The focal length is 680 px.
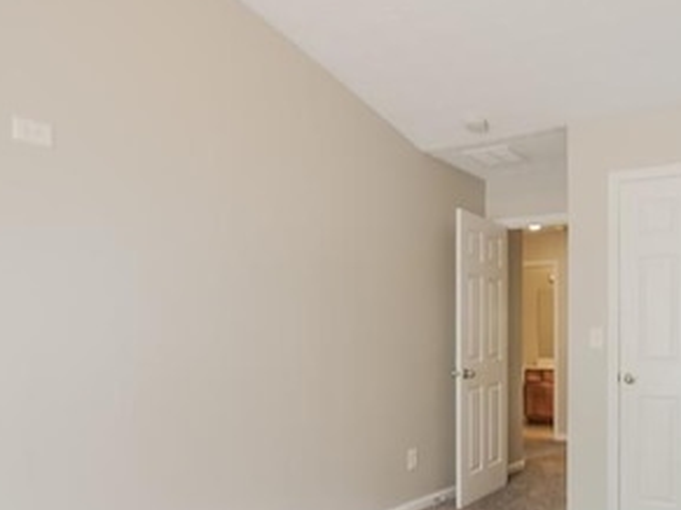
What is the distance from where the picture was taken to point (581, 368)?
3734mm

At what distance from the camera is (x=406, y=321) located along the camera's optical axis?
4.32 m

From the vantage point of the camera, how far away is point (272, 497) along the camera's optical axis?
345 cm

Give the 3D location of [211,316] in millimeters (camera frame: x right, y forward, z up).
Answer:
(-542, 3275, -286)

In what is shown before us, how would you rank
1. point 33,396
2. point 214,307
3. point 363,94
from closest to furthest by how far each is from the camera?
point 33,396
point 214,307
point 363,94

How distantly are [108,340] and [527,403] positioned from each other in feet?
18.1

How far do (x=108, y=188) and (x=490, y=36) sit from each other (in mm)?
1819

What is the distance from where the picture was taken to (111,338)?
2.93m

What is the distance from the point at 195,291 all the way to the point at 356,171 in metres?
1.27

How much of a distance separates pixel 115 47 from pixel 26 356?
1.25m

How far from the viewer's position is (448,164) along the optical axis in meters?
4.77

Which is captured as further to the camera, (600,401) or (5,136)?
(600,401)

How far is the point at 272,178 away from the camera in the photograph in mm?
3587

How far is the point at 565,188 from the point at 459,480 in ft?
7.01

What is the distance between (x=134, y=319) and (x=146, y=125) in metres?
0.80

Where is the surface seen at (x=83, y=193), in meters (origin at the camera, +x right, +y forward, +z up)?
(-0.93, 2.89, 0.23)

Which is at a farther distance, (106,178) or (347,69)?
(347,69)

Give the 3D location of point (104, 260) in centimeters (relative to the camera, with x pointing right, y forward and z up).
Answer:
(-88, 293, -3)

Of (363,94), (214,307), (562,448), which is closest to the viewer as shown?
(214,307)

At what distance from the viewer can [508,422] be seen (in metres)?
5.08

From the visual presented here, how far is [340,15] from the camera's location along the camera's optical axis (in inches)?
134

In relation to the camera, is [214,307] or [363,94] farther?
[363,94]

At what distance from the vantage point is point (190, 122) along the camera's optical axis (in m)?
3.25
